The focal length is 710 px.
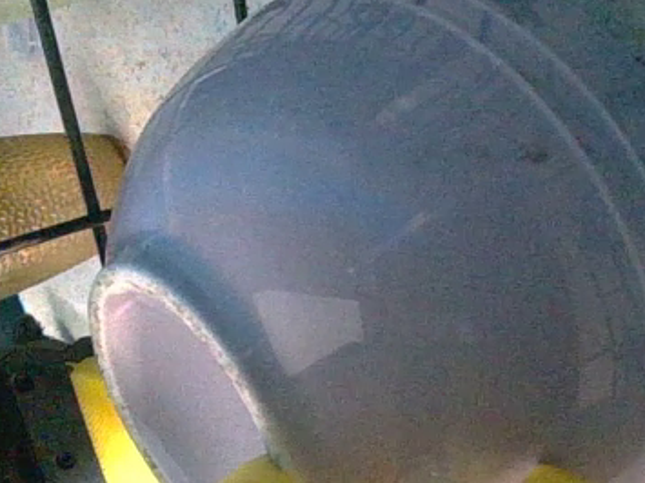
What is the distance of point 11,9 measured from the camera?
0.302 metres

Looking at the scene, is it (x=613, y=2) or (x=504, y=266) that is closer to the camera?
(x=504, y=266)

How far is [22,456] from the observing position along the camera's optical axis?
0.217m

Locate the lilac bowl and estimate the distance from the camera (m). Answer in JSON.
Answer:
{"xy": [431, 256], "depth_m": 0.087}

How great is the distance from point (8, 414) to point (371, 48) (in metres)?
0.166

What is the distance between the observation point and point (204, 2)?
25.6cm

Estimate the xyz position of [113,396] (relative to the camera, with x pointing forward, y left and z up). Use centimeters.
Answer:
(12.5, 3.5, -2.6)

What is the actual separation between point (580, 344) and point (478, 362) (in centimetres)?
1.4

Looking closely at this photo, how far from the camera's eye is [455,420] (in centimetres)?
8.9

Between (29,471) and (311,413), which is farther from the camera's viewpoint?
(29,471)

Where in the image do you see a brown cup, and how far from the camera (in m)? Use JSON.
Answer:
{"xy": [15, 209], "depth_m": 0.325}

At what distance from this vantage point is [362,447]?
0.297 ft

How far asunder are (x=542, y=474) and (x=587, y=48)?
0.208 feet

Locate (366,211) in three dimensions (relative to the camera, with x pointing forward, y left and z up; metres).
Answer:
(0.088, -0.006, 0.004)

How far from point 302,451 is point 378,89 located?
0.048 metres

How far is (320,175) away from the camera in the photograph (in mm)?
90

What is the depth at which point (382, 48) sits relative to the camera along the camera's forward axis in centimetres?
9.8

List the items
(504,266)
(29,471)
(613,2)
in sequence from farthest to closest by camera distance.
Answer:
(29,471)
(613,2)
(504,266)

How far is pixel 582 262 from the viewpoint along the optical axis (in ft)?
0.295
